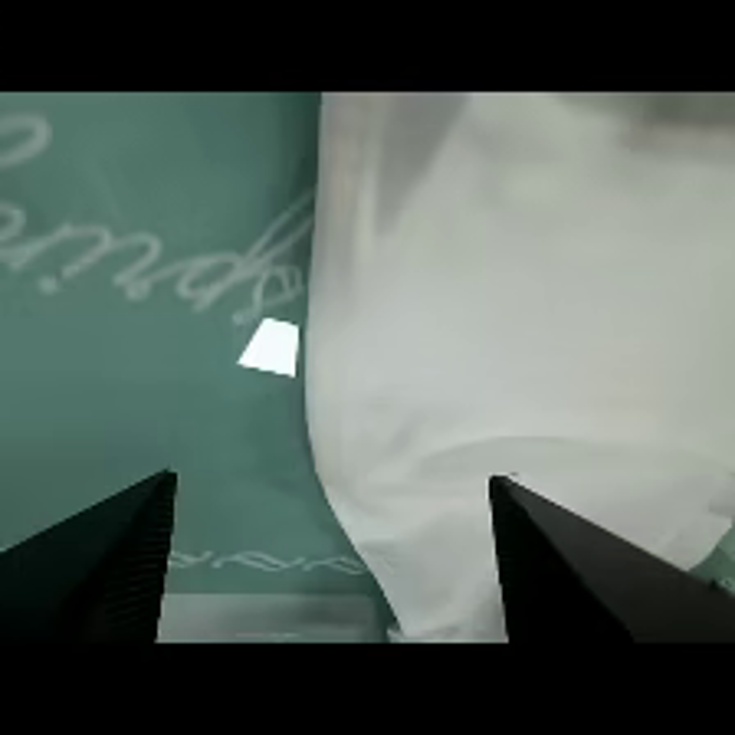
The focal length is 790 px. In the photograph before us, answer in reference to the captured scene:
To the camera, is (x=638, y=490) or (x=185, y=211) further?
(x=638, y=490)

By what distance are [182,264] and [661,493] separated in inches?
9.32

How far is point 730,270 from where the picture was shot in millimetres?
256

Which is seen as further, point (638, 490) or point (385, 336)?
point (638, 490)

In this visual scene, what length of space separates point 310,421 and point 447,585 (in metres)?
0.128

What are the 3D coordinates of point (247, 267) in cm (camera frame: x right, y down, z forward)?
(-2.5, -3.0, 20.8)

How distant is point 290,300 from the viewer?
0.219 meters

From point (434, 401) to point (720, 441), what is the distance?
141mm

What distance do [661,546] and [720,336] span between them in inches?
5.26

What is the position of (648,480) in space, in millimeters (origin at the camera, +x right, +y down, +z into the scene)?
(127, 42, 327)

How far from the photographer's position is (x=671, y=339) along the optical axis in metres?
0.270

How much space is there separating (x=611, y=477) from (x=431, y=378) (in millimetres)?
112

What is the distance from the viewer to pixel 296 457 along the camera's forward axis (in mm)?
264

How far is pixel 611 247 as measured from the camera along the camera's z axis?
234mm

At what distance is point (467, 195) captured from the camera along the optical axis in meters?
0.207

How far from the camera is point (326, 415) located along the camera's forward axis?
0.247 m

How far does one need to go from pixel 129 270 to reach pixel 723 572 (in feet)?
1.169

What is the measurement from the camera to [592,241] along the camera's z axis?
0.230m

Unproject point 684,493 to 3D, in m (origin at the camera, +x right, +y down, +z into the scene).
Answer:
(0.149, 0.050, 0.343)

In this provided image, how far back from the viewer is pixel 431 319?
0.763 ft

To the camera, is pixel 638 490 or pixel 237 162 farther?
pixel 638 490
